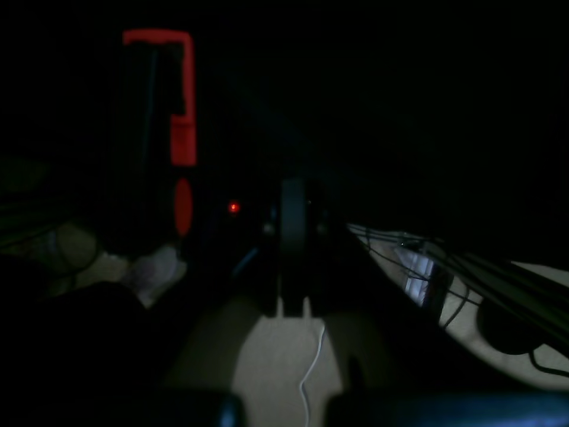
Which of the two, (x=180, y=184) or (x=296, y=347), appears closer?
(x=180, y=184)

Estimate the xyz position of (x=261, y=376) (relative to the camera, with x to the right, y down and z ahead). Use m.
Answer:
(-0.075, 0.526, 1.031)

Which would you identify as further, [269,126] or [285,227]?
[269,126]

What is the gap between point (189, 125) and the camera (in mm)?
140

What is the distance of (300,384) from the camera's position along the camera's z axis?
3.352ft

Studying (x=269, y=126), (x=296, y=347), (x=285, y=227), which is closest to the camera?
(x=285, y=227)

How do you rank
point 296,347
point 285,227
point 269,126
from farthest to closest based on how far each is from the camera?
point 296,347
point 269,126
point 285,227

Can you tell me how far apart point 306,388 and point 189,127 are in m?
1.07

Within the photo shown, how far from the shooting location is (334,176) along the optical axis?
14.8cm

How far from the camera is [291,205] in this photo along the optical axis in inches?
3.81

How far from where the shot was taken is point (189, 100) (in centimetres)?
13.7

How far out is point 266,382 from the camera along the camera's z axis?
1.03 m

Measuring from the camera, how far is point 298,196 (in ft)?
0.32

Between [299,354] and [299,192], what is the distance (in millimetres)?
1011

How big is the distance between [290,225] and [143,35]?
0.338 feet

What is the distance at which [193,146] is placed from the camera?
0.14 metres

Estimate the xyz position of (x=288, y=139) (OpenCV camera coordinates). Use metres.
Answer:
(0.002, -0.033, 0.147)

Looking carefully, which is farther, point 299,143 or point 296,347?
point 296,347

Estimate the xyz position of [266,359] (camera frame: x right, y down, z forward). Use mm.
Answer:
(-57, 465, 1020)

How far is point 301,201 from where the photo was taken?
0.320ft

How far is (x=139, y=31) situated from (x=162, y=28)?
0.01 metres
